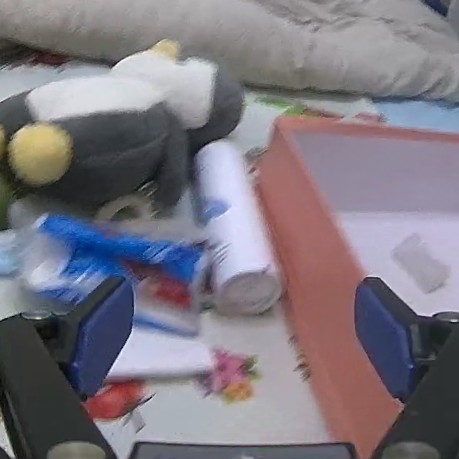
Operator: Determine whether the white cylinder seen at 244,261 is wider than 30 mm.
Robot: Yes
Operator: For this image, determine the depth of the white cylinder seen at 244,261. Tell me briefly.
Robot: The white cylinder seen at 244,261 has a depth from the camera of 475 mm.
